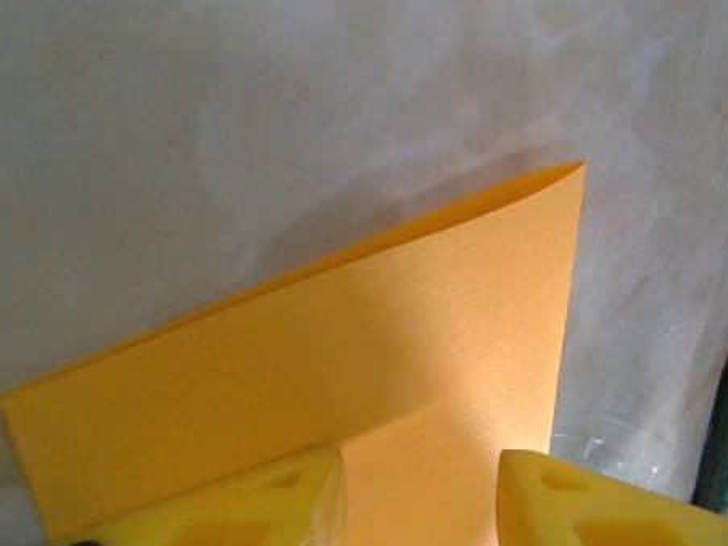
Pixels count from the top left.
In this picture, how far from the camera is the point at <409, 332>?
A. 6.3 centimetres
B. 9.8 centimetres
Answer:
B
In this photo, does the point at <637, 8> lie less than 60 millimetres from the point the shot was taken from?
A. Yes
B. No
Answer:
B
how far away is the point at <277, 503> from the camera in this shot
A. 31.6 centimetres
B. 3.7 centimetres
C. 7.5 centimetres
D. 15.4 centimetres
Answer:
C
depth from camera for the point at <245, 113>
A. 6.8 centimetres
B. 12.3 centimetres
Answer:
A
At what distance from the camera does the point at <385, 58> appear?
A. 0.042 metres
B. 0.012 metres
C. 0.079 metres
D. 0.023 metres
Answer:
C
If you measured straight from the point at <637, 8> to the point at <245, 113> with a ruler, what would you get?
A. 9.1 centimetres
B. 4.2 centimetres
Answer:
A
